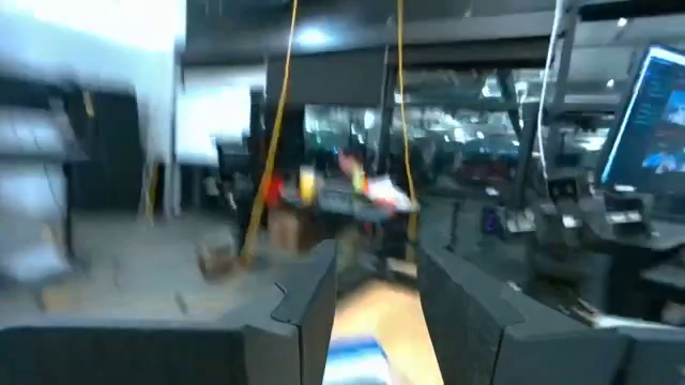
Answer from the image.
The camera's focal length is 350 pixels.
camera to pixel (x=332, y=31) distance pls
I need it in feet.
I'd say 10.7 feet.

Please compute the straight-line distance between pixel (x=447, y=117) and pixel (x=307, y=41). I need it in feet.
Best guess: 5.0 feet.

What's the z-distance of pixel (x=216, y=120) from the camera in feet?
12.1 feet.

